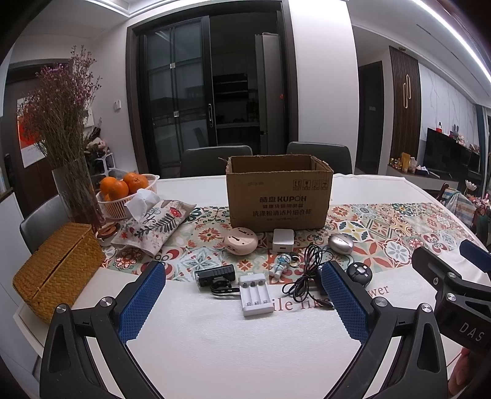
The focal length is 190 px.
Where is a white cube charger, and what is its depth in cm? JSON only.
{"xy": [282, 240], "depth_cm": 37.6}
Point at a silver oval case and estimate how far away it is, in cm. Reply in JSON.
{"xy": [341, 243], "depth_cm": 34.3}
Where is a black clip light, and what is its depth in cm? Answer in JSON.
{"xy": [215, 276], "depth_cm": 30.0}
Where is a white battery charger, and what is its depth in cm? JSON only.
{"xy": [255, 294], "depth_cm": 28.3}
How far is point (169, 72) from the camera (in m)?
1.306
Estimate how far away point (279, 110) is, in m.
1.551
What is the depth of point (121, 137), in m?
1.505
